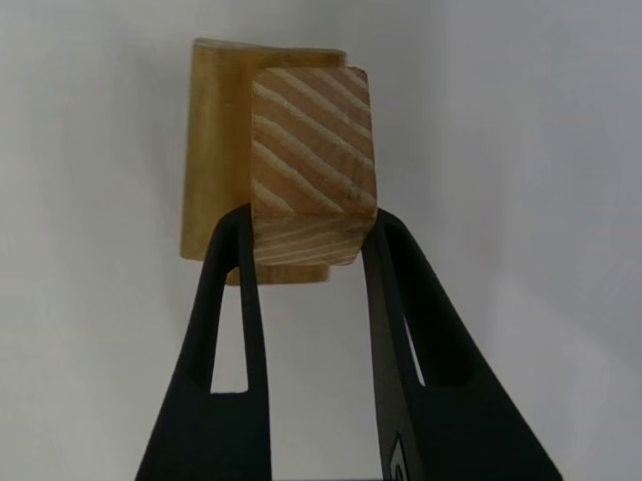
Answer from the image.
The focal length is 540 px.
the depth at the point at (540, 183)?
Approximately 19.4 centimetres.
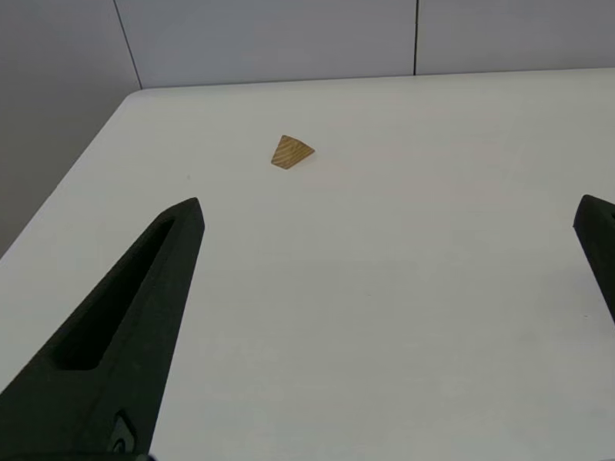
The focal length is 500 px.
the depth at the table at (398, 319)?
Approximately 36.2 centimetres.
